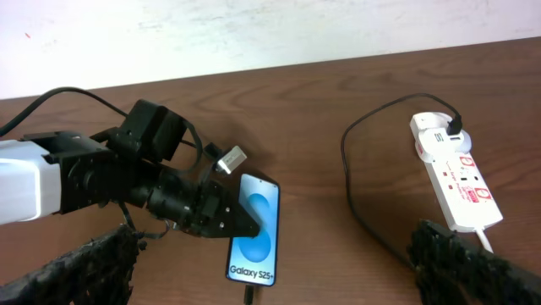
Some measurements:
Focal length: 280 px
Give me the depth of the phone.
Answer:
It's roughly 37.9 centimeters from the lens.
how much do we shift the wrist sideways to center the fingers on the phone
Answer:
2.3 centimeters to the left to line up with the phone.
